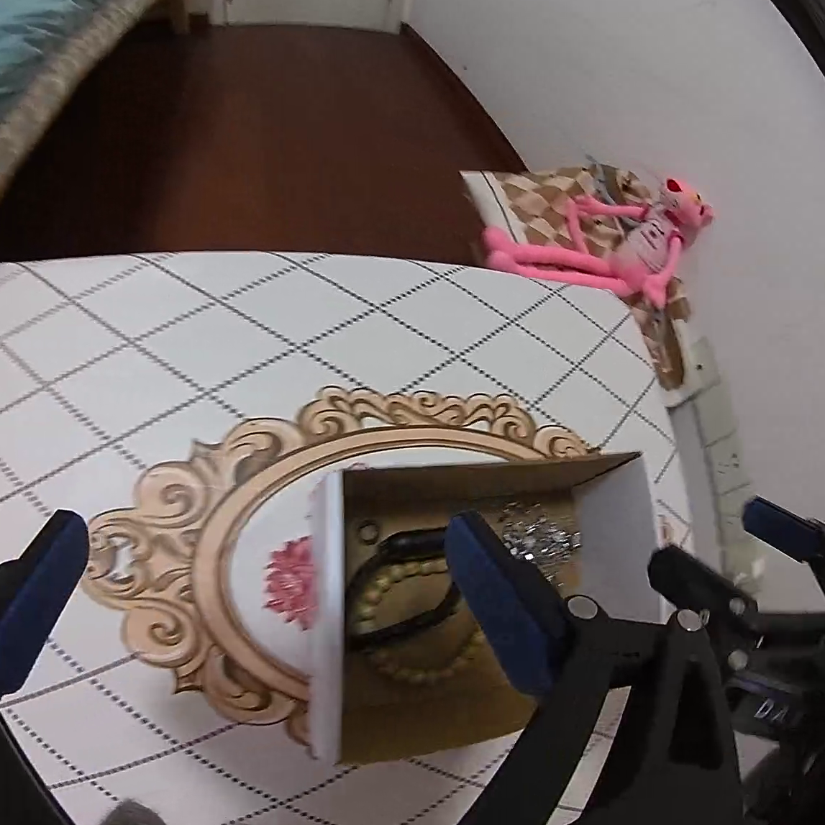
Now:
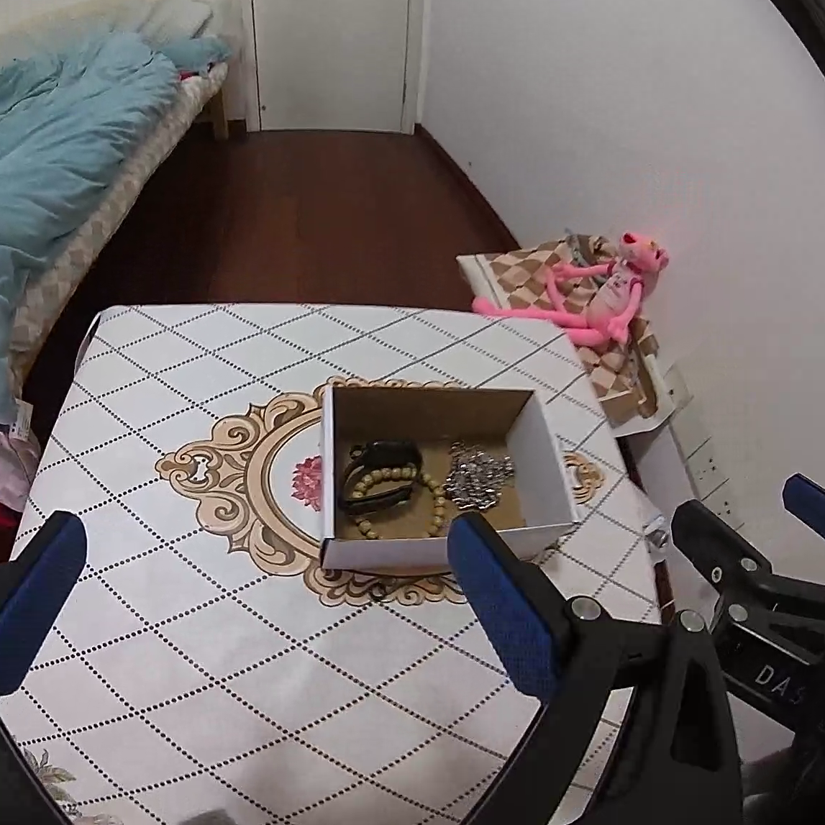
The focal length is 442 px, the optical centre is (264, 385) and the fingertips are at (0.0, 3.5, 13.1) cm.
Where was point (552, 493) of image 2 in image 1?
[632, 582]
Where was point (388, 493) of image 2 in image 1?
[417, 612]
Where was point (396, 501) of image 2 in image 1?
[429, 624]
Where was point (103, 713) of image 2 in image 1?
out of view
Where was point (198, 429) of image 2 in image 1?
[114, 486]
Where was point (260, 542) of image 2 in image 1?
[221, 679]
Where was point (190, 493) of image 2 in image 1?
[110, 600]
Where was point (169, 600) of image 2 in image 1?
[101, 749]
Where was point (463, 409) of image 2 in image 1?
[527, 473]
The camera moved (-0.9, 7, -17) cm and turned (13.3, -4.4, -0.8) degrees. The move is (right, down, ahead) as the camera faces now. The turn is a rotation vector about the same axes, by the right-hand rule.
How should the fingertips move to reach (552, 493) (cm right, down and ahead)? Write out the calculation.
In image 1: (632, 582)
Lens distortion: too large to triangulate
Depth ≈ 27.2 cm
Right of the camera ≈ 21.5 cm
Down from the camera ≈ 8.0 cm
From the fingertips = (right, down, depth) - fingertips = (21.5, 8.0, 27.2) - (0.0, 3.5, 13.1) = (21.5, 4.5, 14.1) cm
Would closing now pinch that exact spot? no
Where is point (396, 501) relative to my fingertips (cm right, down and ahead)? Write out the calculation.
In image 1: (429, 624)
Lens distortion: too large to triangulate
Depth ≈ 31.7 cm
Right of the camera ≈ 10.0 cm
Down from the camera ≈ 8.8 cm
From the fingertips = (right, down, depth) - fingertips = (10.0, 8.8, 31.7) - (0.0, 3.5, 13.1) = (10.0, 5.3, 18.6) cm
Would closing now pinch that exact spot? no
